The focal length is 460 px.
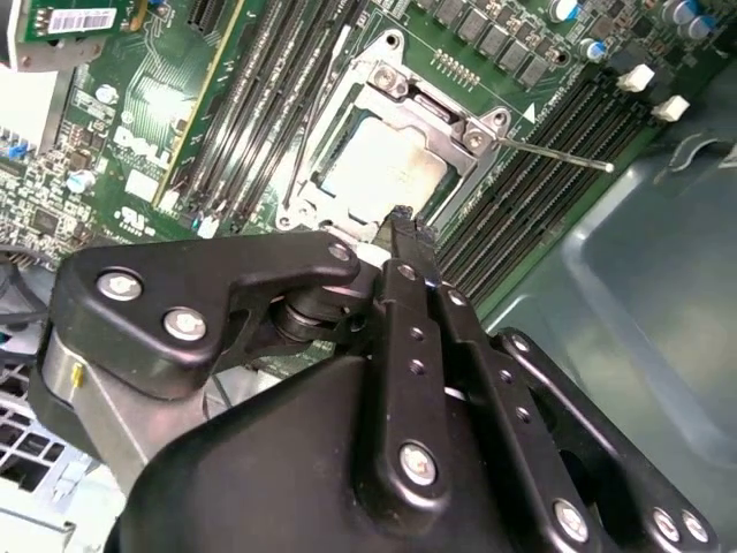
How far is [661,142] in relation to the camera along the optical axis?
0.197 metres

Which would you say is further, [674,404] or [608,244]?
[608,244]

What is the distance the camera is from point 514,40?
17.6cm

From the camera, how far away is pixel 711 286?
0.147 meters

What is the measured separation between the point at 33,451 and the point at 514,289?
262mm

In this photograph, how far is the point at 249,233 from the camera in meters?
0.228

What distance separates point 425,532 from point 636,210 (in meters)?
0.186

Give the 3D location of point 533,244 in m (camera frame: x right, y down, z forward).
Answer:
(0.082, -0.014, 0.224)

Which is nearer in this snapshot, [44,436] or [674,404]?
[674,404]

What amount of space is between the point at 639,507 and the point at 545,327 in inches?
5.20

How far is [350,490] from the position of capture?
0.206 ft

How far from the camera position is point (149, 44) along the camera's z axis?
185 millimetres

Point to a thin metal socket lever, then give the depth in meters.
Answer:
[559, 154], 0.153 meters

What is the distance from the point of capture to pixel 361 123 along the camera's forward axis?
0.630 feet

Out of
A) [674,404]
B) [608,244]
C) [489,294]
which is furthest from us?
[489,294]

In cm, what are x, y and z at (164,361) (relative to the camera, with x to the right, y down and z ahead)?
(-2.9, 1.2, 6.4)

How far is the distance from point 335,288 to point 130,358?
0.170ft

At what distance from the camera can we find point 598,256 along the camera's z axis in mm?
203
